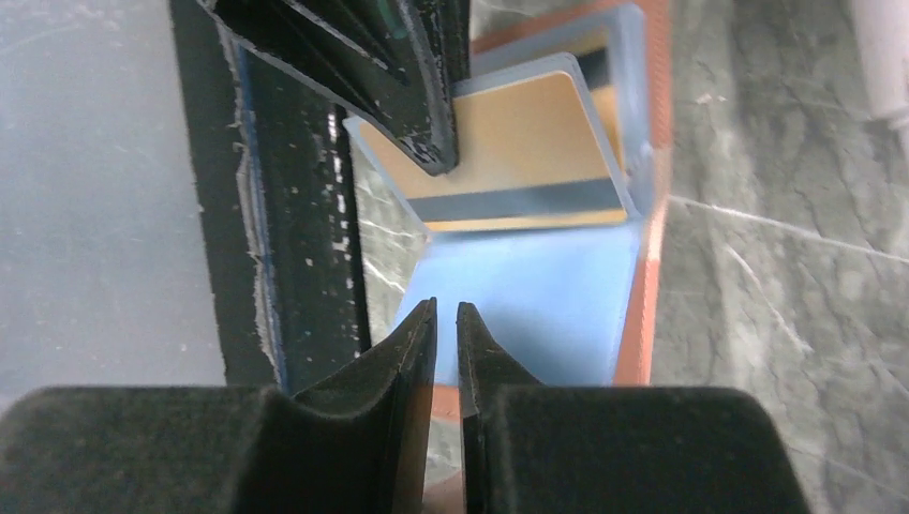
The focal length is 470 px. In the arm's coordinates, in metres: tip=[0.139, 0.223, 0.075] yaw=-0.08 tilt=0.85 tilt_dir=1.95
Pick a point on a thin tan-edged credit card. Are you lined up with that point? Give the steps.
Thin tan-edged credit card: pixel (538, 179)
Where the gripper would land if it went straight down: (518, 278)
Gap right in the image ≈ 0.025 m
Gap up in the image ≈ 0.042 m
Image right, in the arm's axes = (cos(yaw), sin(yaw)) = (cos(-0.08), sin(-0.08)) = (0.997, -0.080)
Image up, in the arm's axes = (-sin(yaw), cos(yaw)) = (0.080, 0.997)
Move = gap right × image right + gap up × image up = 0.025 × (0.997, -0.080) + 0.042 × (0.080, 0.997) = (0.028, 0.040) m
Goal = tip + move = (0.139, 0.223) + (0.028, 0.040) = (0.167, 0.263) m
Length of the move = √(0.028² + 0.040²) = 0.049 m
Lined up (within 0.02 m)? 0.049 ≥ 0.02, so no
